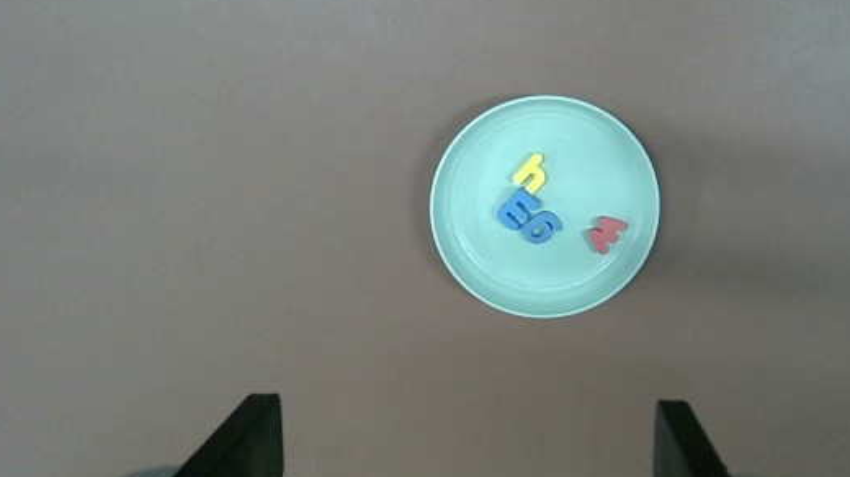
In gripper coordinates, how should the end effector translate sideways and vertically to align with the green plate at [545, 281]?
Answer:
Move 4.2 centimetres to the right and 5.8 centimetres down.
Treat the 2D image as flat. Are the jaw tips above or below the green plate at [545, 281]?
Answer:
The jaw tips appear below the green plate at [545, 281] in the 2D image.
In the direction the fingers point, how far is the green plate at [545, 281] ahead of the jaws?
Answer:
The green plate at [545, 281] is 42.0 centimetres ahead.
